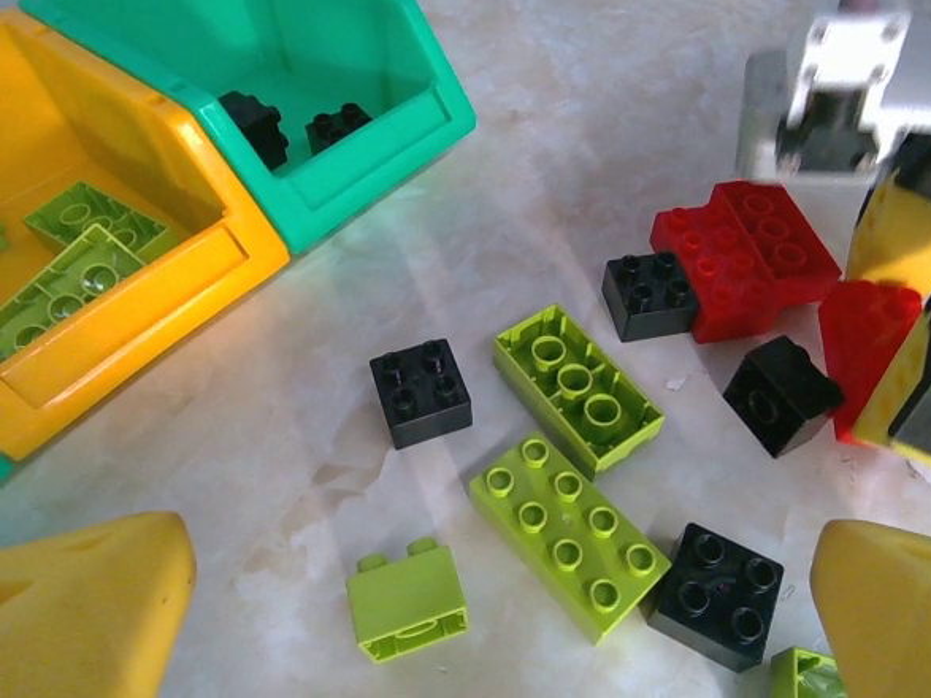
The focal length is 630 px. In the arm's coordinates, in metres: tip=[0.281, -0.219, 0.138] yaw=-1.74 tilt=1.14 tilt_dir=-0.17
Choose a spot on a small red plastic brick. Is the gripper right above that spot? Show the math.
Small red plastic brick: at (865, 318)
Going straight down, the gripper lands at: (496, 693)
Gap right in the image: about 0.136 m
Gap up in the image: about 0.117 m
Image right, in the arm's axes = (cos(yaw), sin(yaw)) = (cos(-1.74), sin(-1.74)) = (-0.168, -0.986)
Image up, in the arm's axes = (-sin(yaw), cos(yaw)) = (0.986, -0.168)
Move = gap right * image right + gap up * image up = 0.136 * (-0.168, -0.986) + 0.117 * (0.986, -0.168) = (0.093, -0.154) m
Goal = tip + move = (0.281, -0.219) + (0.093, -0.154) = (0.374, -0.373) m
Length of the move = sqrt(0.093^2 + (-0.154)^2) = 0.180 m
Lined up (within 0.02 m)? 0.180 >= 0.02, so no
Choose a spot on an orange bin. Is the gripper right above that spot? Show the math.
Orange bin: at (80, 122)
Going straight down, the gripper lands at: (496, 693)
Gap right in the image: about -0.210 m
Gap up in the image: about 0.236 m
Image right, in the arm's axes = (cos(yaw), sin(yaw)) = (cos(-1.74), sin(-1.74)) = (-0.168, -0.986)
Image up, in the arm's axes = (-sin(yaw), cos(yaw)) = (0.986, -0.168)
Move = gap right * image right + gap up * image up = -0.210 * (-0.168, -0.986) + 0.236 * (0.986, -0.168) = (0.268, 0.167) m
Goal = tip + move = (0.281, -0.219) + (0.268, 0.167) = (0.549, -0.052) m
Length of the move = sqrt(0.268^2 + 0.167^2) = 0.316 m
Lined up (within 0.02 m)? 0.316 >= 0.02, so no
